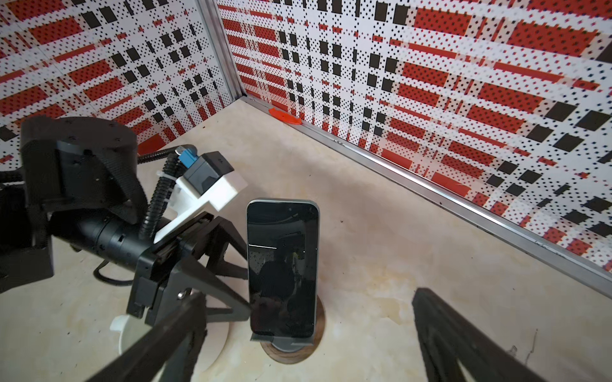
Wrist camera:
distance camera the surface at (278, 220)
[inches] 7.9 inches or so.
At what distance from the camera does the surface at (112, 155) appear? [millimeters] That's 178 millimeters.
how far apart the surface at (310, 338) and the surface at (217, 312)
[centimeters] Roughly 10.1 centimeters.
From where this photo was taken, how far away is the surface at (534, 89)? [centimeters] Estimated at 26.9 centimeters.
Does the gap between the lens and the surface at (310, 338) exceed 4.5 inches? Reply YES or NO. YES
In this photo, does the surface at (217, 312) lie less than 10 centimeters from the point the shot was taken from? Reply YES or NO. NO
